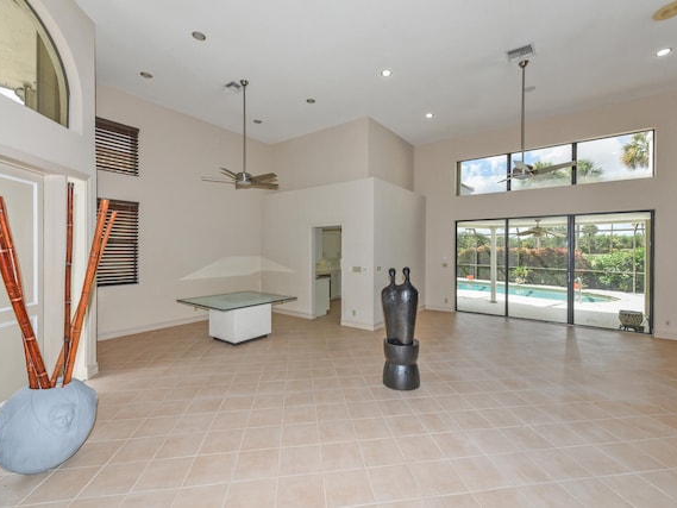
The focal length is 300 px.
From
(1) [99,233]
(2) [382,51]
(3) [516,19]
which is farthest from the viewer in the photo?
(2) [382,51]

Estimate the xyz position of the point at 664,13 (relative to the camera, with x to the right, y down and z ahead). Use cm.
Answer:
(358, -264, 316)

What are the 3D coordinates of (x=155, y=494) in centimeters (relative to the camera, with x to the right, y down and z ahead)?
(-113, 148, 185)

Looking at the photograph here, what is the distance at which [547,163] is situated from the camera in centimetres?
613

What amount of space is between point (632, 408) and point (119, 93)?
26.6ft

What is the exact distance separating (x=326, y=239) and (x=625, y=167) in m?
6.81

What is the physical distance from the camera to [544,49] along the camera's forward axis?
382 centimetres

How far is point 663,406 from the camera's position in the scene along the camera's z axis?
2.80m

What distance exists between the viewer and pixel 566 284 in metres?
5.93

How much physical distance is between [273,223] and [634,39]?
21.8 ft

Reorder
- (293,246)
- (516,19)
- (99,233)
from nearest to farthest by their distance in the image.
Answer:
(99,233)
(516,19)
(293,246)

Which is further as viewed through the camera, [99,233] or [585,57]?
[585,57]

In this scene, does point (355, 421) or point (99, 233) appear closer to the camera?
point (99, 233)

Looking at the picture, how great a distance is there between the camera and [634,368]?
374cm

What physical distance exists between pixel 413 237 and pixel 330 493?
578cm

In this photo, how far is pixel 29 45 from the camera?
2795mm

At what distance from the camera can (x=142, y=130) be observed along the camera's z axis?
212 inches

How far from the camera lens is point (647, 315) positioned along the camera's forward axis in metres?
5.24

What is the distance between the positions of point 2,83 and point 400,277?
6.12 m

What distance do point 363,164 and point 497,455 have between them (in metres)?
5.09

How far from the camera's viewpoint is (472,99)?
17.1 feet

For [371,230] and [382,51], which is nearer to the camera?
[382,51]

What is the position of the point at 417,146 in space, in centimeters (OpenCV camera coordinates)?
(205, -278, 766)
